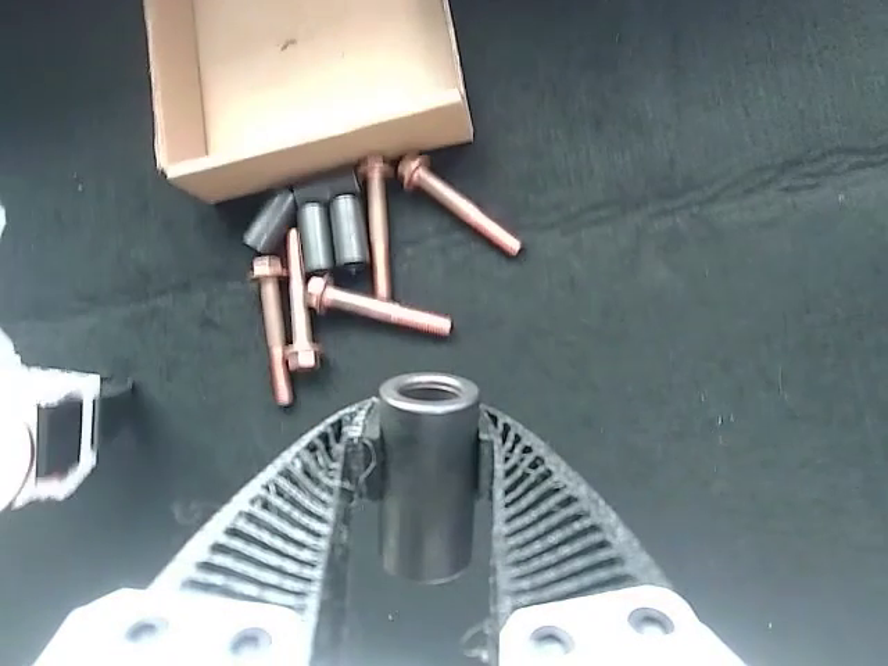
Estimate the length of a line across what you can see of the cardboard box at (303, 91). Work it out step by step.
Real size ≈ 16.2 cm
Edges: (154, 103), (461, 79)
Size in the image = √((461 − 154)² + (103 − 79)²) = 308 px
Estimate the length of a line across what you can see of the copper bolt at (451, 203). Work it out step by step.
Real size ≈ 7.3 cm
Edges: (403, 160), (506, 253)
Size in the image = √((506 − 403)² + (253 − 160)²) = 139 px
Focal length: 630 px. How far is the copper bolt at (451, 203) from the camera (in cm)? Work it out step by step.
Distance = focal length × real size / size in the image = 630 × 7.3 / 139 = 33.1 cm
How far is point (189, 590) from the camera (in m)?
0.082
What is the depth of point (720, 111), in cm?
31.5
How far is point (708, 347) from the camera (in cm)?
29.5
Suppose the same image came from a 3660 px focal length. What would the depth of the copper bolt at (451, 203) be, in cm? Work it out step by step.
Distance = focal length × real size / size in the image = 3660 × 7.3 / 139 = 192.2 cm
